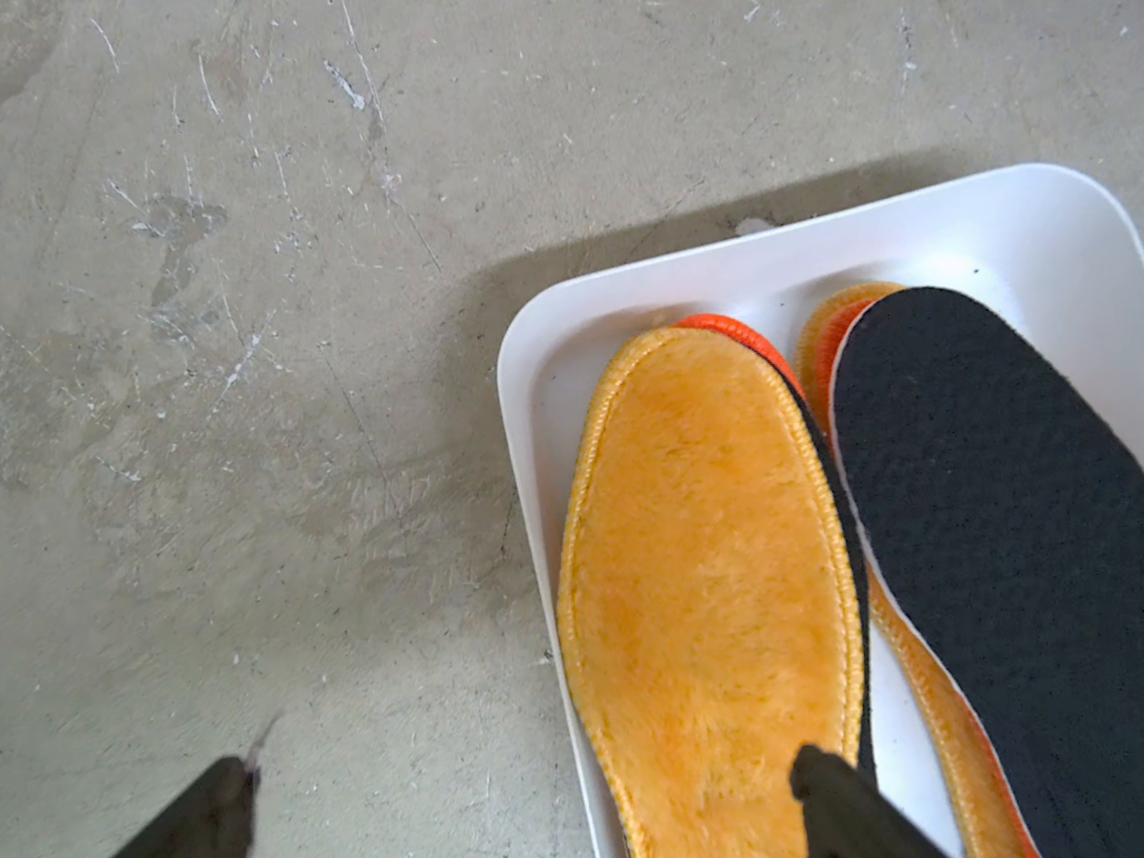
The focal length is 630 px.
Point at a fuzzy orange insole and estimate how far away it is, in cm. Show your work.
Location: (713, 654)
Opposite edges: (565, 671), (863, 665)
Size in pixels = √((863 - 565)² + (671 - 665)²) = 298 px
Physical size ≈ 8.0 cm
Depth = focal length × physical size / size in pixels = 630 × 8.0 / 298 = 16.9 cm
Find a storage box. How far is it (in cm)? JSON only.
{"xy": [1018, 234], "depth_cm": 20.5}
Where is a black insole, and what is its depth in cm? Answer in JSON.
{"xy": [1037, 569], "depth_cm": 17.8}
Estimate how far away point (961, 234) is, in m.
0.209
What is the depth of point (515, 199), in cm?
23.6
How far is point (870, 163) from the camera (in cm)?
23.0
